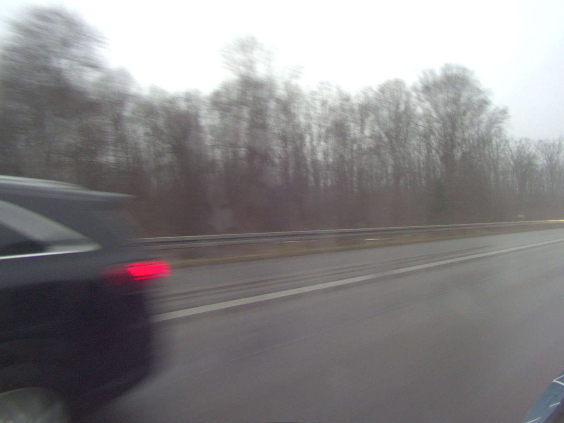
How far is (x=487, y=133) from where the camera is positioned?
176ft

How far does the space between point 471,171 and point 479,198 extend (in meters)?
3.63

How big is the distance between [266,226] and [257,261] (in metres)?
18.5

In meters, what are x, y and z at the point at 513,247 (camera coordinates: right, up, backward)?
(9.50, -1.43, -14.32)

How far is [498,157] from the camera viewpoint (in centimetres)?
4889

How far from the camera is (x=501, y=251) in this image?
12.8 meters

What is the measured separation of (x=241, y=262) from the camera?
33.0 ft

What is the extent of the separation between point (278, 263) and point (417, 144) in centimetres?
5227

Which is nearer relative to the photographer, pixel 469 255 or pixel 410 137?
pixel 469 255

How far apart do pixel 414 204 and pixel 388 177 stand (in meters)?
7.70

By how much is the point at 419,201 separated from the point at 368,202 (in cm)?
751

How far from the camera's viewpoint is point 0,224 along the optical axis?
2.11 m

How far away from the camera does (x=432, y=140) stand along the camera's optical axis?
2085 inches

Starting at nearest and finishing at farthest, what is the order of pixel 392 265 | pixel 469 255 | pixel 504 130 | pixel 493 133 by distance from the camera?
1. pixel 392 265
2. pixel 469 255
3. pixel 504 130
4. pixel 493 133

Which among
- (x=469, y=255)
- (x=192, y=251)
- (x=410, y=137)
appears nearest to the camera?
(x=469, y=255)

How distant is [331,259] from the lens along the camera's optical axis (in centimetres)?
1055

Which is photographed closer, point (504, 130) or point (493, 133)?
point (504, 130)

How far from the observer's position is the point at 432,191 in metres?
46.7

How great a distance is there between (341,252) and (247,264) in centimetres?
438

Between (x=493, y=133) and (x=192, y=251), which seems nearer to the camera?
(x=192, y=251)

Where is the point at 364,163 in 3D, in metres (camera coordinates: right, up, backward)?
(12.92, 7.29, -54.53)

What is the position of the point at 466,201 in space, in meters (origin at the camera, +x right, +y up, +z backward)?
(24.63, 1.30, -46.52)

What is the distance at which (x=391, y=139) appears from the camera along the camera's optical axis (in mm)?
55044
